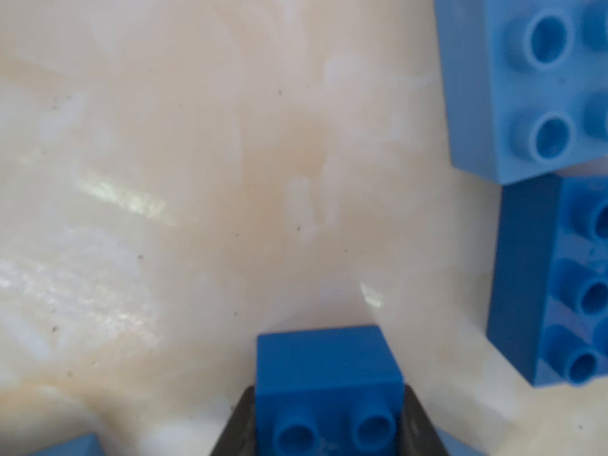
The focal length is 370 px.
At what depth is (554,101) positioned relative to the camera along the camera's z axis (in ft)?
0.225

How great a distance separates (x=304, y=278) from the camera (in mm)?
93

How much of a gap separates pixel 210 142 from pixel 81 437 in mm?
74

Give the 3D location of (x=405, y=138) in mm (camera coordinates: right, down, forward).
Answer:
(24, -20, 86)

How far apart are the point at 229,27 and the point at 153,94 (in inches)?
0.78

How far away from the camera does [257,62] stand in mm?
77

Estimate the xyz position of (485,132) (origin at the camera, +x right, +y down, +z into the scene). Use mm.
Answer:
(37, -18, 73)

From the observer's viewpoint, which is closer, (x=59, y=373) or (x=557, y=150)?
(x=557, y=150)

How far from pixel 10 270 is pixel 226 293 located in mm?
45

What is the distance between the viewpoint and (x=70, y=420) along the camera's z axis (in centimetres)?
9.5

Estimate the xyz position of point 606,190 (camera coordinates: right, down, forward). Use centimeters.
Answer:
(6.4, -0.7, 7.4)

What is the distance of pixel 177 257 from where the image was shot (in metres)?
0.087

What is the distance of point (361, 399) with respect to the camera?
80mm

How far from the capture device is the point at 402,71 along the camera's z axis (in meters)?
0.081

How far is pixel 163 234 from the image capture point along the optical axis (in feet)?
0.280

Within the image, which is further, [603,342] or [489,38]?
[603,342]

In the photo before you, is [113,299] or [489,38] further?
[113,299]

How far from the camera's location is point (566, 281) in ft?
0.264

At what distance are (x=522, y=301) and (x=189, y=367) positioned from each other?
0.083 metres

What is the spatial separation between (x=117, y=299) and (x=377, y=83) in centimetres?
7.4

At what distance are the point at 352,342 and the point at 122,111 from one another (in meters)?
0.070
